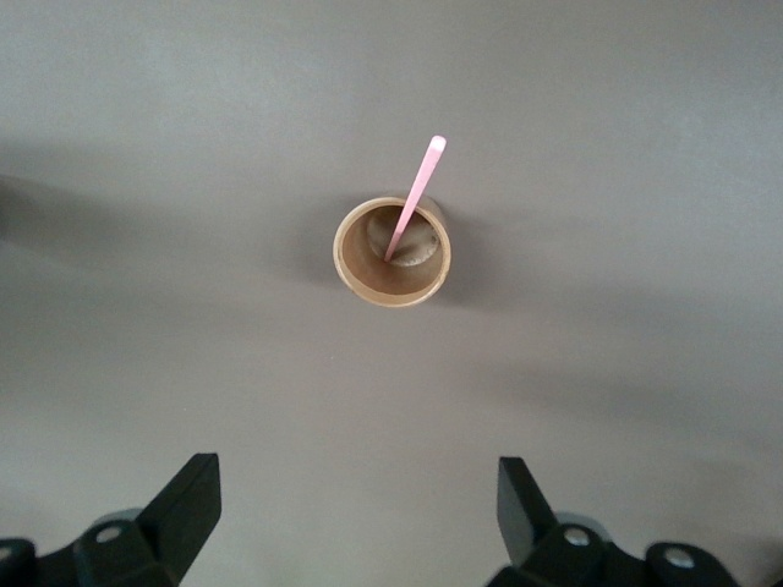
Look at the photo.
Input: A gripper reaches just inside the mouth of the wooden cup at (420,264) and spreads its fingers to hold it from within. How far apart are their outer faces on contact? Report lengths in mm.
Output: 74
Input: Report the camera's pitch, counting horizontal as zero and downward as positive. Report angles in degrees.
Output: 74
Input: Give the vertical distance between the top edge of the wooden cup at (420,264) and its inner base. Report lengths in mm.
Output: 115
